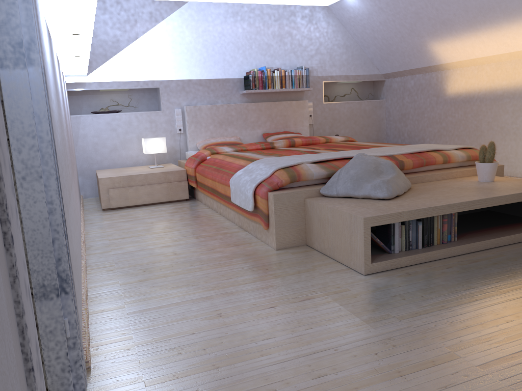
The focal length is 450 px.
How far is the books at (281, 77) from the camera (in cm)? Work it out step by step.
Opposite edges: (280, 68), (280, 88)
Real span ≈ 26.0 cm
Span in pixels = 88 - 68 = 20 px
Distance from the camera = focal length × real span / span in pixels = 450 × 26.0 / 20 = 585.0 cm
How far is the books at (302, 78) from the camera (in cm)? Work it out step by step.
Opposite edges: (301, 65), (301, 88)
Real span ≈ 28.9 cm
Span in pixels = 88 - 65 = 23 px
Distance from the camera = focal length × real span / span in pixels = 450 × 28.9 / 23 = 565.4 cm
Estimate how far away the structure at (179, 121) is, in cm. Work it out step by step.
Opposite edges: (177, 108), (180, 133)
Real span ≈ 30.0 cm
Span in pixels = √((180 - 177)² + (133 - 108)²) = 25 px
Distance from the camera = focal length × real span / span in pixels = 450 × 30.0 / 25 = 540.0 cm
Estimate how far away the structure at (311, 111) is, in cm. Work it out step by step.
Opposite edges: (310, 102), (311, 124)
Real span ≈ 30.0 cm
Span in pixels = √((311 - 310)² + (124 - 102)²) = 22 px
Distance from the camera = focal length × real span / span in pixels = 450 × 30.0 / 22 = 613.6 cm
